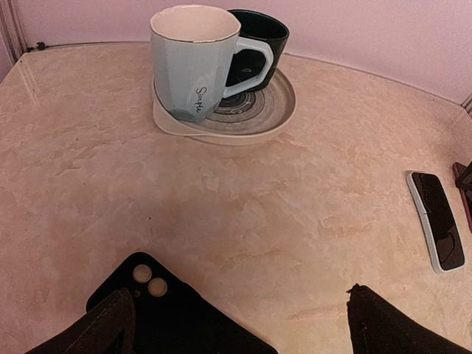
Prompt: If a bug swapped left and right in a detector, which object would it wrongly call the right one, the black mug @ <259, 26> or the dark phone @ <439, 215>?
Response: The black mug.

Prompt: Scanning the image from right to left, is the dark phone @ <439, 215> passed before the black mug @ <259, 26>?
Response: Yes.

